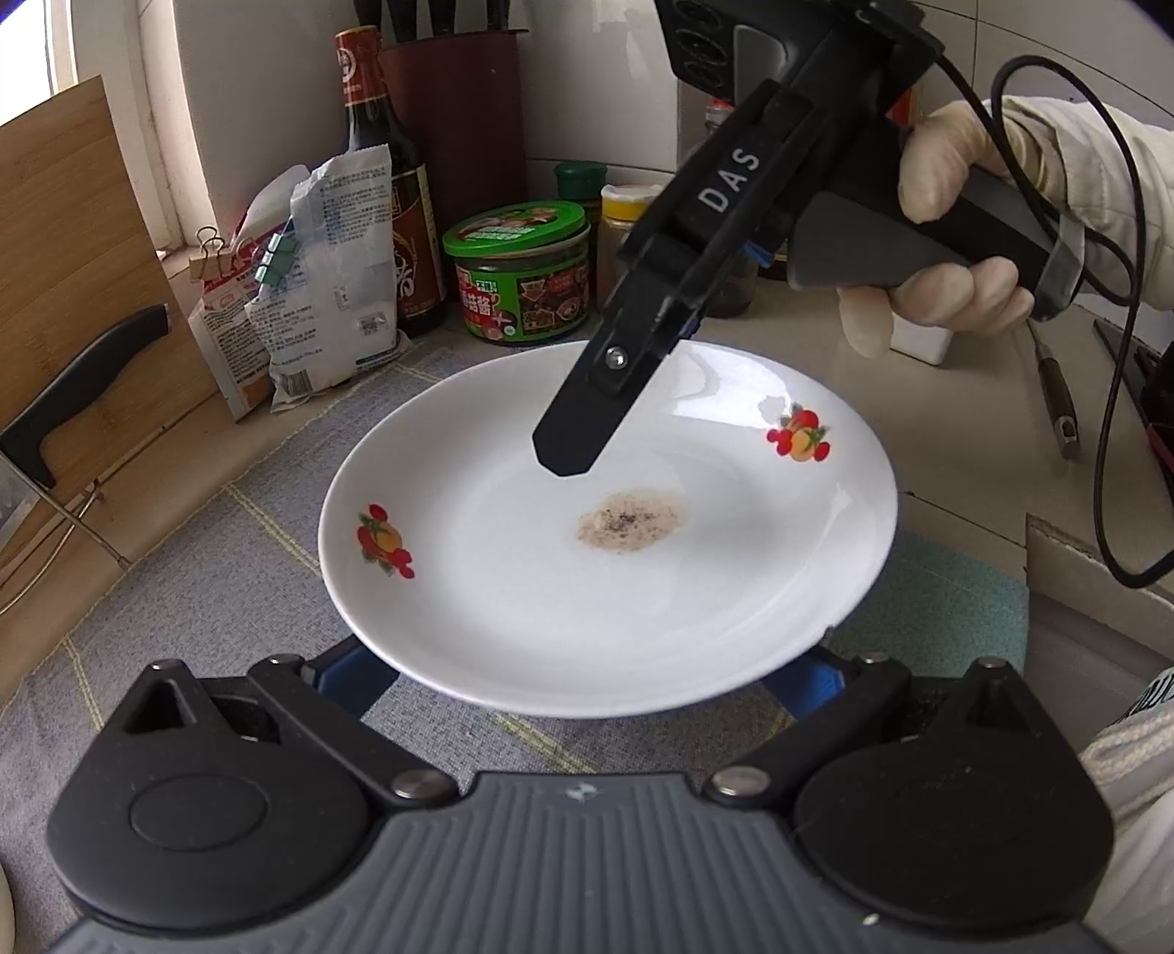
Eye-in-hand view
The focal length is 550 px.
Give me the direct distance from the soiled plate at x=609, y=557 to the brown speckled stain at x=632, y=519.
1.8cm
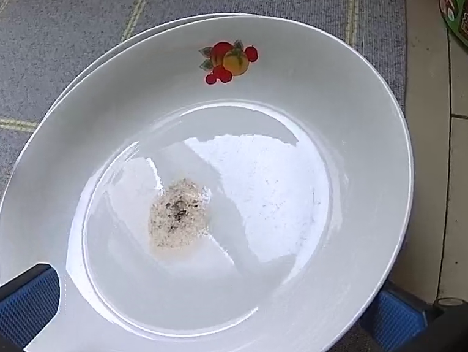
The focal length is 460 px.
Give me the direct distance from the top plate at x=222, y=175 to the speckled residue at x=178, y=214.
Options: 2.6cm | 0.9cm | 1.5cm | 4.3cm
2.6cm
